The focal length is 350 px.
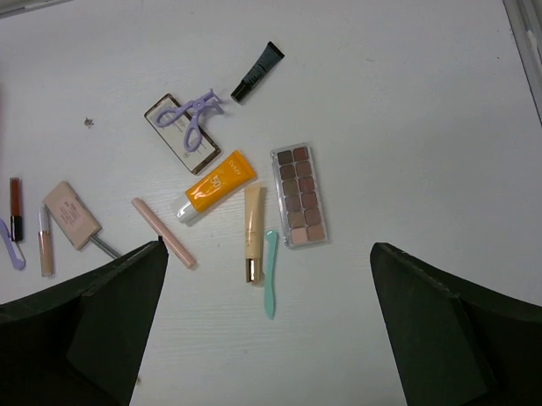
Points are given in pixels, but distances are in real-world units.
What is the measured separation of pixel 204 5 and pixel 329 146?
321 millimetres

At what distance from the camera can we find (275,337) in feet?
1.317

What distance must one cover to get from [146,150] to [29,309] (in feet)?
1.494

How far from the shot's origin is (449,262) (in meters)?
0.384

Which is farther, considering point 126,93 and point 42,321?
point 126,93

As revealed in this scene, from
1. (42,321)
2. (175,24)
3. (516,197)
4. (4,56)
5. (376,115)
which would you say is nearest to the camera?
(42,321)

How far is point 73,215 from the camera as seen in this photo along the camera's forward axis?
1.602ft

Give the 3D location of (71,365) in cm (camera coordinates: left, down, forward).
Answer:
(4.7, 3.8, 8.0)

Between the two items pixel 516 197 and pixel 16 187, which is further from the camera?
pixel 16 187

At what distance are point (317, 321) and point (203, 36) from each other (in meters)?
0.445

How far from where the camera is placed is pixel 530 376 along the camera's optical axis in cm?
5.8

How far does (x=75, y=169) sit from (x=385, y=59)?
1.561 feet

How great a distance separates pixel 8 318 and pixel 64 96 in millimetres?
606

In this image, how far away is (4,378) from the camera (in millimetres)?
62

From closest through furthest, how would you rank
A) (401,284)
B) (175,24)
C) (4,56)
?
(401,284), (175,24), (4,56)

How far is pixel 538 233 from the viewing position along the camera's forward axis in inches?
14.68

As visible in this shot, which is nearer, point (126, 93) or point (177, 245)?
point (177, 245)

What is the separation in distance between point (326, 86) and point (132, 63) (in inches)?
12.41

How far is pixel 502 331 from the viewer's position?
6.4 cm

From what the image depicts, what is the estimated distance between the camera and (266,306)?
41.2 centimetres

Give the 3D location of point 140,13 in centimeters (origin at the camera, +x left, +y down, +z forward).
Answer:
(22.1, -31.9, 57.2)

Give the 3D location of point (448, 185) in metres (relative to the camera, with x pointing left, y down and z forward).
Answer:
(-0.207, -0.020, 0.404)

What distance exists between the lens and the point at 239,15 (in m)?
0.527
